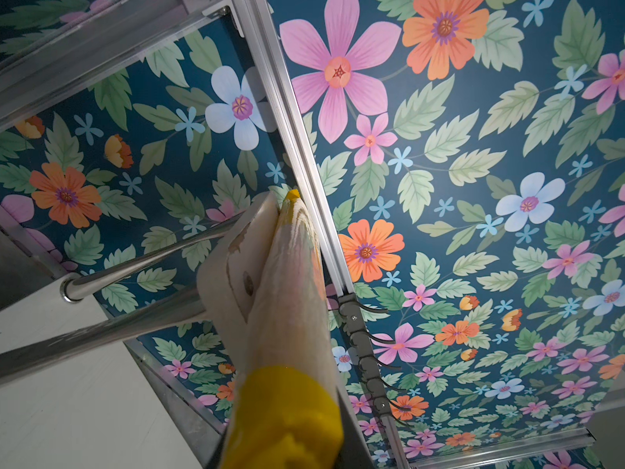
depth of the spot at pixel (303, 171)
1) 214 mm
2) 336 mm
2
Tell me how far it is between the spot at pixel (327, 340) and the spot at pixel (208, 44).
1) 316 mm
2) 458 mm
1
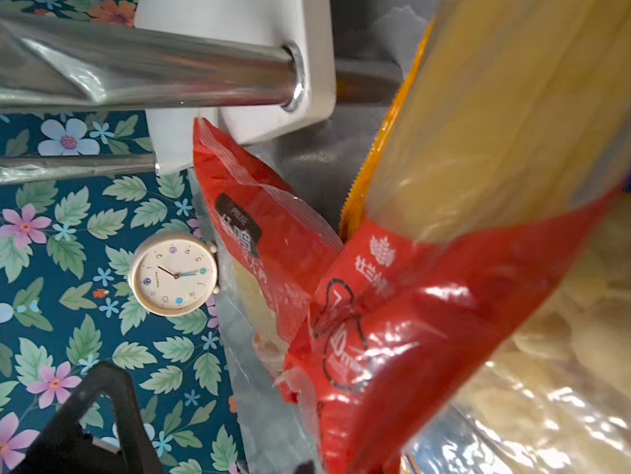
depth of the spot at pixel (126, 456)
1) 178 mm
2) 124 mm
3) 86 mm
1
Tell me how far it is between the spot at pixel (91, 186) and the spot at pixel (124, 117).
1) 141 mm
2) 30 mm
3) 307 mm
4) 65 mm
1
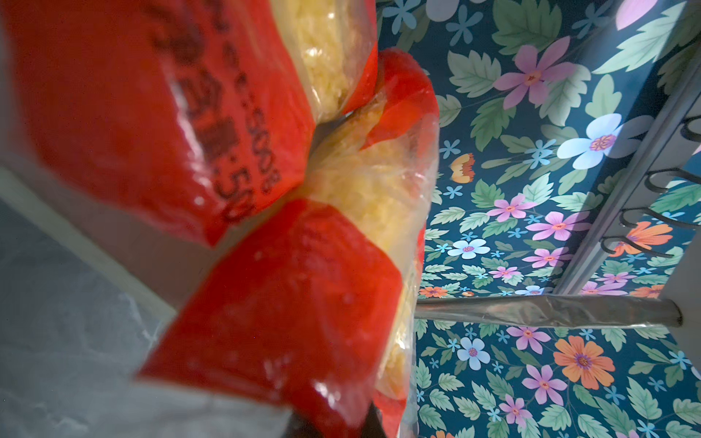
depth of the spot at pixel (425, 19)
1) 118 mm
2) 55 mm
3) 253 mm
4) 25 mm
3
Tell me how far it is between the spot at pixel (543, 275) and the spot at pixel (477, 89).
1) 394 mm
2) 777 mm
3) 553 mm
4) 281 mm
3
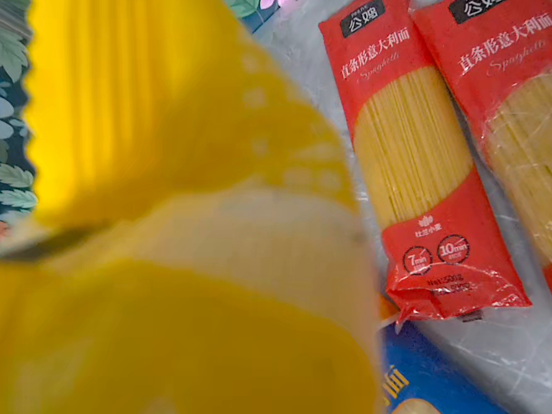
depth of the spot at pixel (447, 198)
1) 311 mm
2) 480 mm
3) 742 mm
1
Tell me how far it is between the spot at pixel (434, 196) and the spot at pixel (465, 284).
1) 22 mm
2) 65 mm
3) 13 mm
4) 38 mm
2
